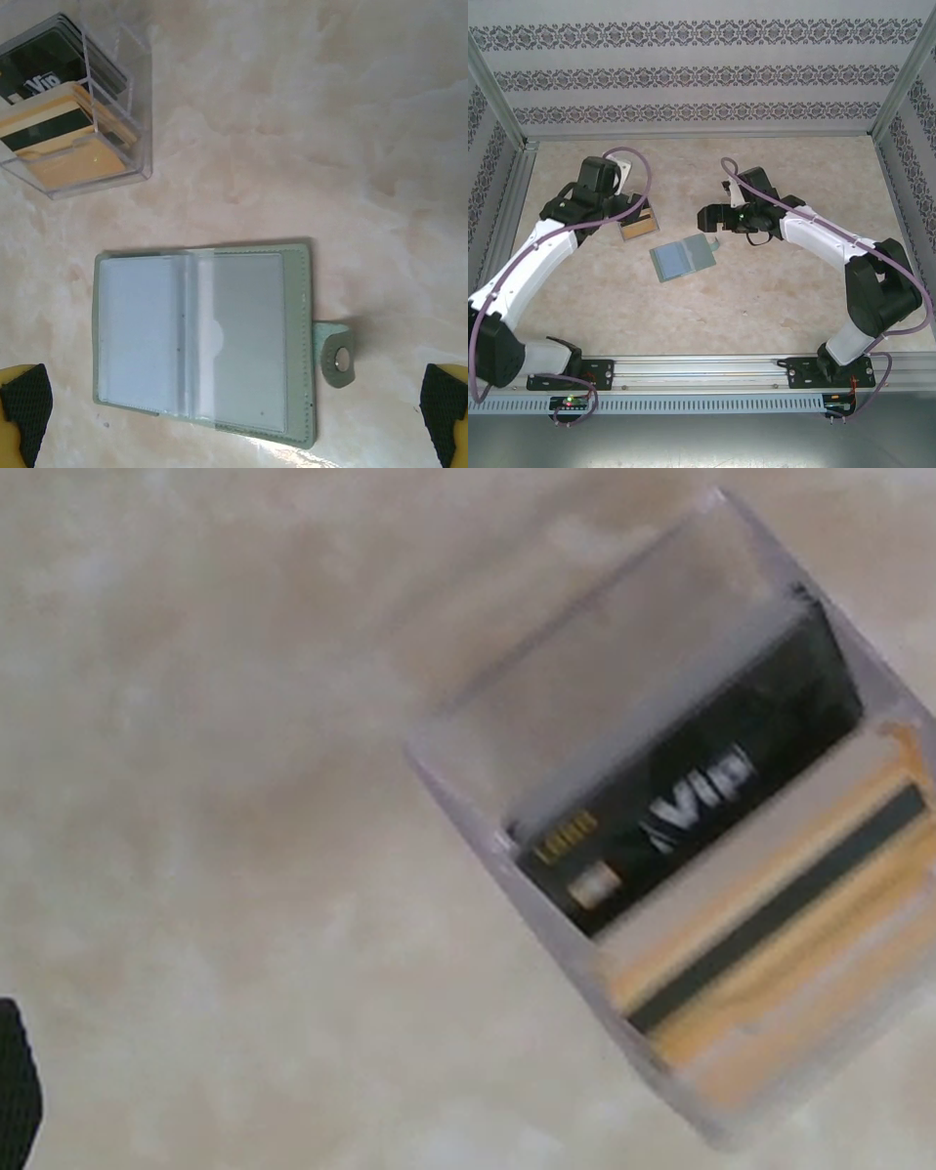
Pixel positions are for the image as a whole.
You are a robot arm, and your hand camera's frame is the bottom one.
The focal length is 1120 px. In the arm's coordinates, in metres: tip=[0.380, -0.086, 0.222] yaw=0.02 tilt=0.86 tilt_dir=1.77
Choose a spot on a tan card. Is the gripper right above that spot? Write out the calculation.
Tan card: at (795, 890)
Where the gripper would land: (731, 1093)
Offset right in the picture ≈ 0.020 m
Offset up in the picture ≈ 0.043 m
Picture right, in the arm's axes = (cos(yaw), sin(yaw)) = (cos(0.02), sin(0.02)) = (1.000, 0.020)
Picture up, in the arm's axes = (-sin(yaw), cos(yaw)) = (-0.020, 1.000)
Move = offset right * picture right + offset up * picture up = 0.020 * (1.000, 0.020) + 0.043 * (-0.020, 1.000) = (0.019, 0.043) m
Goal = tip + move = (0.380, -0.086) + (0.019, 0.043) = (0.399, -0.043) m
Distance to move = sqrt(0.019^2 + 0.043^2) = 0.047 m
Lined up (within 0.02 m)? 0.047 >= 0.02, so no
